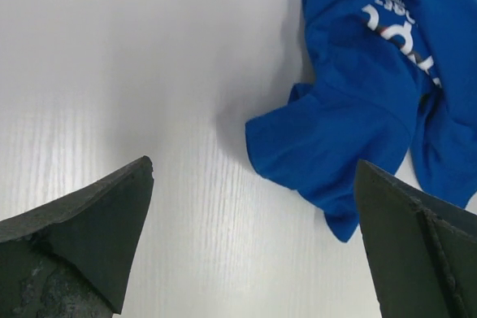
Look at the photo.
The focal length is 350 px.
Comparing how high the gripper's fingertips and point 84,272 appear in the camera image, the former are higher.
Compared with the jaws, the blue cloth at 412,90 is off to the right.
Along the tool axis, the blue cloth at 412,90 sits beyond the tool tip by 0.136 m.
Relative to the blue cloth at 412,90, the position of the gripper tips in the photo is lower.
